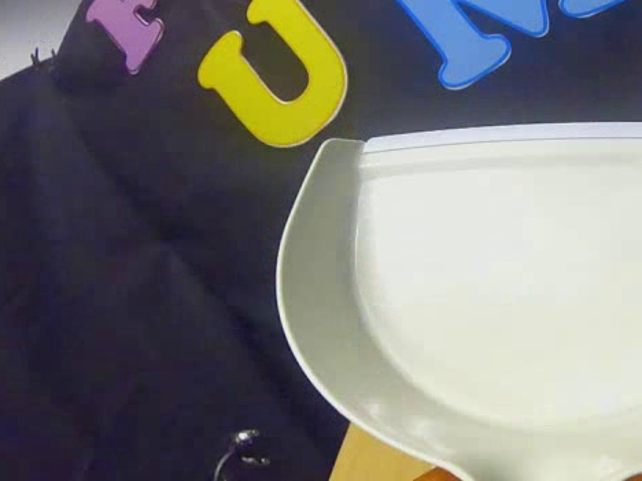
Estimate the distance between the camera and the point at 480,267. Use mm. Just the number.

158

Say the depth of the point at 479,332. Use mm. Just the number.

150

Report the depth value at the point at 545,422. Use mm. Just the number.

123

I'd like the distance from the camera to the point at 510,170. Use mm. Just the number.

162

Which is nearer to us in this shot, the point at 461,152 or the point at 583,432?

point at 583,432

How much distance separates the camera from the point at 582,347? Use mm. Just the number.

127

